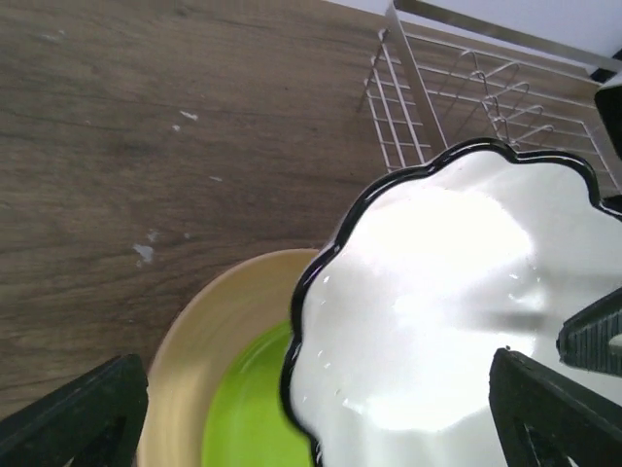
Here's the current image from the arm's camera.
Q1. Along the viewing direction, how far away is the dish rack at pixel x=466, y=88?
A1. I'd say 53.3 centimetres.

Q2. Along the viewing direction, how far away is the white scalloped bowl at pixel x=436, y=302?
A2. I'd say 16.4 centimetres.

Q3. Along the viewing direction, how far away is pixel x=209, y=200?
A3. I'd say 31.1 centimetres.

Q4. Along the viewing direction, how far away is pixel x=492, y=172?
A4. I'd say 13.4 centimetres.

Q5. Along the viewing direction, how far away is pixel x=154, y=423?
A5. I'd say 18.6 centimetres.

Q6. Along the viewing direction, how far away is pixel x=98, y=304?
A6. I'd say 24.7 centimetres.

